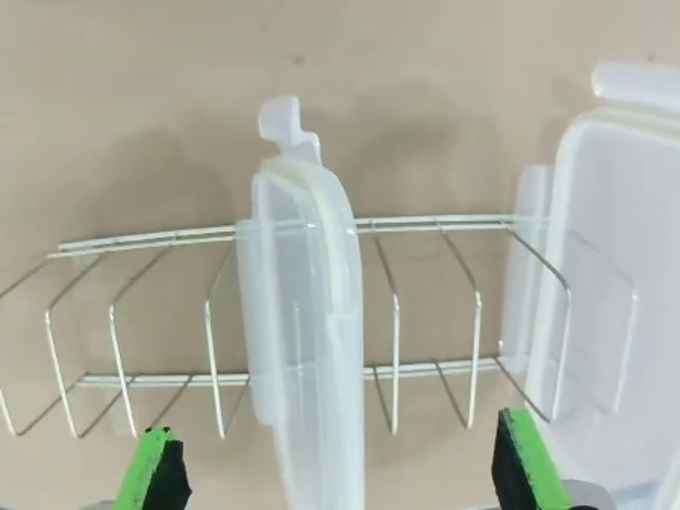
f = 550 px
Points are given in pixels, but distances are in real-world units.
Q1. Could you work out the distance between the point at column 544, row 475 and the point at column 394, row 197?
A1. 21.7 cm

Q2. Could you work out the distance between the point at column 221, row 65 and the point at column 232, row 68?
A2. 0.6 cm

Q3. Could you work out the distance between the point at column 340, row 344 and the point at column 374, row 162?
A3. 16.7 cm

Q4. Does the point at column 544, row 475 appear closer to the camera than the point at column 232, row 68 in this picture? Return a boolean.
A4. True

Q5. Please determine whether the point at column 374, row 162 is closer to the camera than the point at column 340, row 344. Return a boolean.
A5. False

